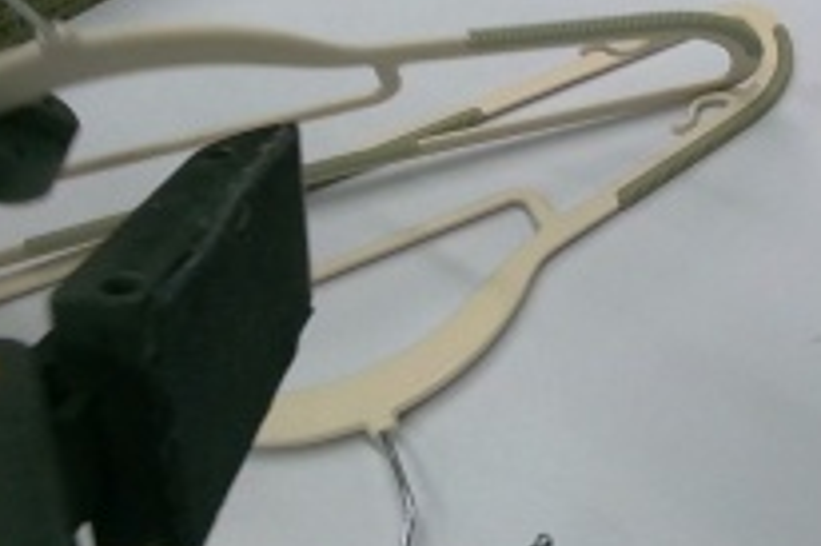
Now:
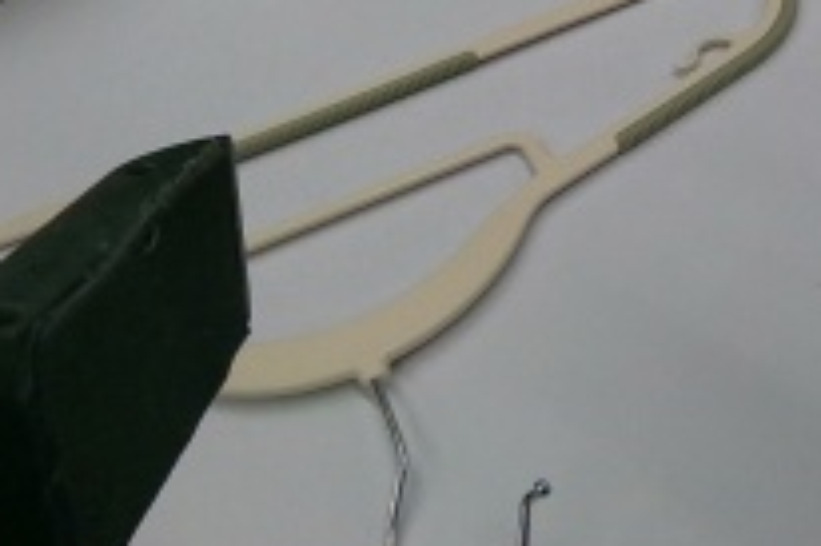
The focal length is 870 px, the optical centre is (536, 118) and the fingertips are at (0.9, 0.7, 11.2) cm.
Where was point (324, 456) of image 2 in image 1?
[335, 508]
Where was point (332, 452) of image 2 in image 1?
[342, 504]
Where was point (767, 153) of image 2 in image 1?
[762, 210]
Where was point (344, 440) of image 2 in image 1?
[354, 492]
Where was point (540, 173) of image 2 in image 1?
[543, 228]
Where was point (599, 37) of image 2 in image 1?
[599, 96]
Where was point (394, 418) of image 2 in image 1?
[401, 469]
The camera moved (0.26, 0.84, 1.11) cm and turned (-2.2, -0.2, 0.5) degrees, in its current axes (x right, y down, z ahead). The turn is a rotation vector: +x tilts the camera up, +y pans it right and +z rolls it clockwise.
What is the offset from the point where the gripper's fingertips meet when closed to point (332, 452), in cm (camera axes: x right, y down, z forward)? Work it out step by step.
Same point in image 1: (342, 504)
Lens distortion: small
With the camera's turn undone = (342, 504) rotated by (2.2, 0.2, -0.5) degrees = (351, 466)
Shift in x = 351 - 332 = 19 px
Pixels from centre = 351 - 536 = -185 px
Depth = (focal length * move right - pixels from centre * move ahead) / shift = (870 * 0.26 - (-185) * 1.11) / 19 = (226.2 - (-205.35)) / 19 = 431.55 / 19 = 22.7 cm
Right of the camera = (x - centre x) * depth / focal length = (332 - 536) * 22.7 / 870 = -5.3 cm
Down from the camera = (y - centre y) * depth / focal length = (452 - 118) * 22.7 / 870 = 8.7 cm
Offset = (right, down, depth) - fingertips = (-5.3, 8.7, 22.7) - (0.9, 0.7, 11.2) = (-6.2, 8.0, 11.5) cm
Between the fingers? no
